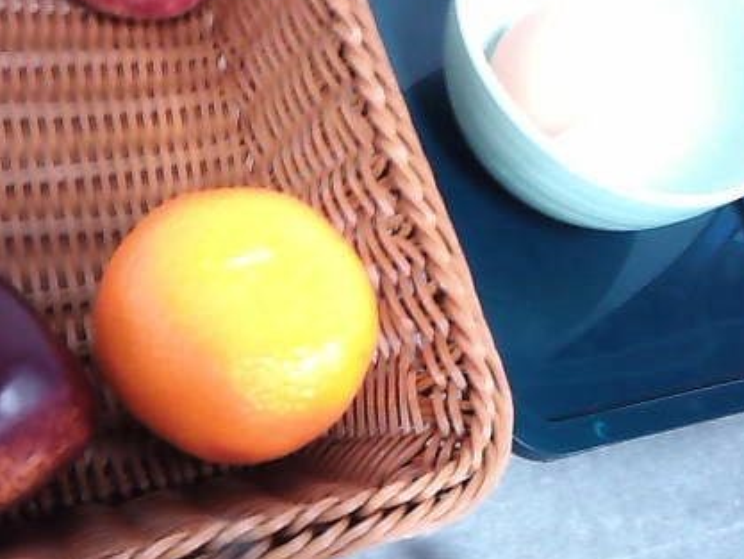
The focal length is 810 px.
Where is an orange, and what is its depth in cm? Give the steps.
Position in the image: (234, 308)
Opposite edges: (137, 225), (334, 422)
Apparent size = sqrt((334 - 137)^2 + (422 - 225)^2) = 279 px
Actual size: about 7.4 cm
Depth = focal length * actual size / apparent size = 810 * 7.4 / 279 = 21.5 cm
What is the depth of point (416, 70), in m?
0.339
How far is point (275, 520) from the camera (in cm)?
19.3
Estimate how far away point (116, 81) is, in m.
0.286
